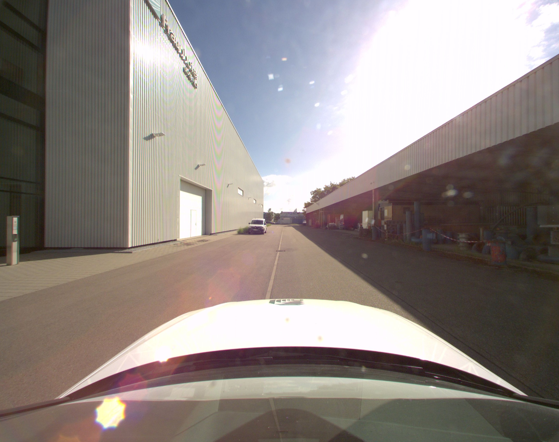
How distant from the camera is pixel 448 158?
9.15 m

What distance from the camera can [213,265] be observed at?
7.07 m

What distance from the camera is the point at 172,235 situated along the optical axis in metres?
13.3

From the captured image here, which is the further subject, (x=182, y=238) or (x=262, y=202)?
(x=262, y=202)

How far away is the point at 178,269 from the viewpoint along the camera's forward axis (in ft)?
21.1

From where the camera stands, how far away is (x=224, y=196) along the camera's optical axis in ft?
80.9

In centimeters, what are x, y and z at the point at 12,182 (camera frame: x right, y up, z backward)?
(-1254, 173, -969)

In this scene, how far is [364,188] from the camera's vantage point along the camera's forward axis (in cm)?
1874

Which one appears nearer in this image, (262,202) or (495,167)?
(495,167)

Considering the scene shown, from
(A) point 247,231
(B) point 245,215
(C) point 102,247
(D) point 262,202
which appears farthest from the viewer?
(D) point 262,202

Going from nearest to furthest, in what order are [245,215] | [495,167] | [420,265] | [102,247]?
1. [420,265]
2. [102,247]
3. [495,167]
4. [245,215]

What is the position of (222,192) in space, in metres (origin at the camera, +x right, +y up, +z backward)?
(-6.99, 3.07, -23.87)

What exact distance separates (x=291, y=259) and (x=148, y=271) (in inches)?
190

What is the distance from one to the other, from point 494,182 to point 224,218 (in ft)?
86.5

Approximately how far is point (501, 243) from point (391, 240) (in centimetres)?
637

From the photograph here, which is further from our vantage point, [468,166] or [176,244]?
[468,166]

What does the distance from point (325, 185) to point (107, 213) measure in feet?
244

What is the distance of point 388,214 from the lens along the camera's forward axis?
60.9 ft

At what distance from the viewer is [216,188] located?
22.0 metres

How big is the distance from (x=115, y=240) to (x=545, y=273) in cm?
1500

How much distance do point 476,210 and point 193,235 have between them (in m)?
24.0

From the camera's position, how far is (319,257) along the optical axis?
341 inches

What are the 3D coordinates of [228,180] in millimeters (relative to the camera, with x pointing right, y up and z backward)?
(-6943, 4877, -26302)
